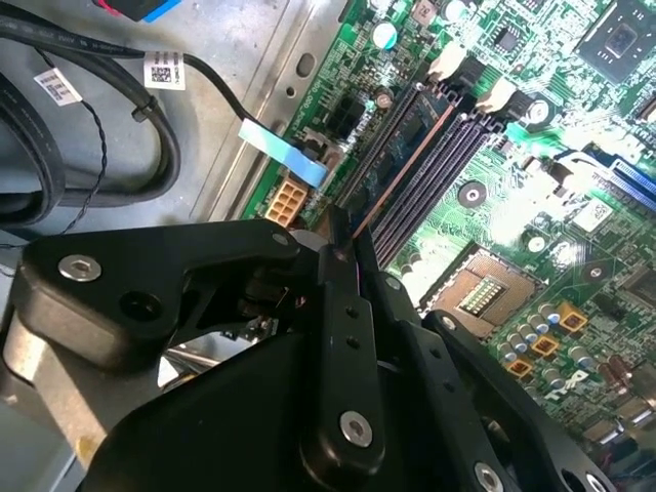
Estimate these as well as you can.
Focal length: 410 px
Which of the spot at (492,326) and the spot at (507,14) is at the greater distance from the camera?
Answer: spot at (492,326)
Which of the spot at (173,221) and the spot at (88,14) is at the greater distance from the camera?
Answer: spot at (173,221)
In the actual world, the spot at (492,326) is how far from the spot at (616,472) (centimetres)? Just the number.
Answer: 10.4
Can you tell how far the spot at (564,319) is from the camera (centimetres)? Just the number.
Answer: 19.2
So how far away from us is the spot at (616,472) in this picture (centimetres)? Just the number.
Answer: 21.0
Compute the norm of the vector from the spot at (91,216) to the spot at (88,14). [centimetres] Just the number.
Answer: 8.8
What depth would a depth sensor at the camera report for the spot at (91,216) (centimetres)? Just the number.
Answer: 19.3
